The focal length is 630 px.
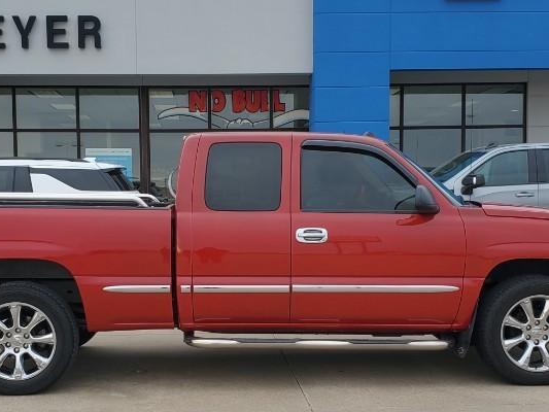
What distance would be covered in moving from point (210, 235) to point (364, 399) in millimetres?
1676

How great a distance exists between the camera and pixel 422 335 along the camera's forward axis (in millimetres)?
5532

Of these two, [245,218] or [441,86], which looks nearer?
[245,218]

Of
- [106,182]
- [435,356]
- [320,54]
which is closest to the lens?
[435,356]

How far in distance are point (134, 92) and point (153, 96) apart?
48 cm

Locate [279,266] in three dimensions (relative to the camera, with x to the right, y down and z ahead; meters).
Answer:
(0.04, 0.45, 4.71)

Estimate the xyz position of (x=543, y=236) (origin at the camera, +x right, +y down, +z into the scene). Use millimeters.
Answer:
(2024, 229, 4837)

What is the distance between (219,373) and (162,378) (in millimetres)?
495

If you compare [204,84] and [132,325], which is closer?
[132,325]

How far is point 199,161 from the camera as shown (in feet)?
16.1

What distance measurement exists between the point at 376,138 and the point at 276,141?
84 centimetres

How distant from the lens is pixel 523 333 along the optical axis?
16.1 feet

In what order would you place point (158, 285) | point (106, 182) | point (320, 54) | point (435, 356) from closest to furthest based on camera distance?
point (158, 285) → point (435, 356) → point (106, 182) → point (320, 54)

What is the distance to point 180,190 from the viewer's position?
483 centimetres

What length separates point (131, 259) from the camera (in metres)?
4.68

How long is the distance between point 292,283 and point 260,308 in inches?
12.2

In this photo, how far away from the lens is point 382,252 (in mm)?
4731

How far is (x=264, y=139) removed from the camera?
4.98m

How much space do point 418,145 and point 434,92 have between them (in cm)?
136

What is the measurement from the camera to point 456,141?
1571 centimetres

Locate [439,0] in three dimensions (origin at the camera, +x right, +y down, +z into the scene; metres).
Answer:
(3.59, -4.48, 13.93)

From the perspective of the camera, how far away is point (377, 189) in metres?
4.91

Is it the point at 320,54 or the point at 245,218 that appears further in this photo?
the point at 320,54
